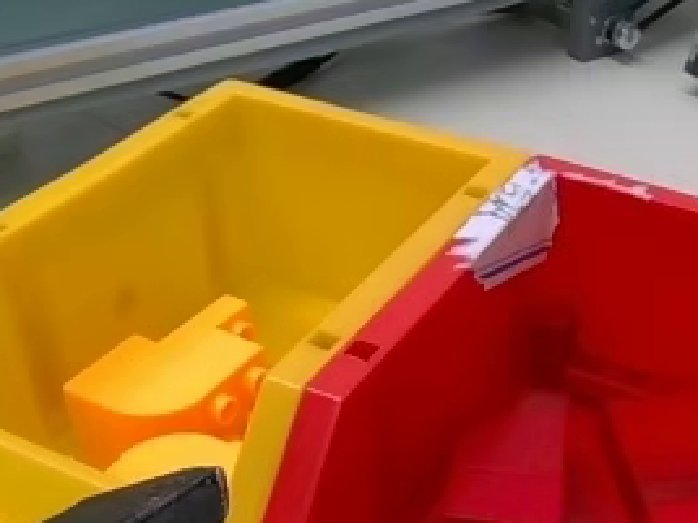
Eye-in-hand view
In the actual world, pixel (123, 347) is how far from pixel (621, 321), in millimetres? 156 millimetres
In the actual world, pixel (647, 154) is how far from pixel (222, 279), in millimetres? 241 millimetres
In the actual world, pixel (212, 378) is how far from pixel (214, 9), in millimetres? 222 millimetres
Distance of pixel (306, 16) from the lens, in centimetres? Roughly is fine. 49 centimetres
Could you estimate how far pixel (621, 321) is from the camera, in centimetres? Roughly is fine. 33 centimetres
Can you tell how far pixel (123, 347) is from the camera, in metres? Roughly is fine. 0.32 metres
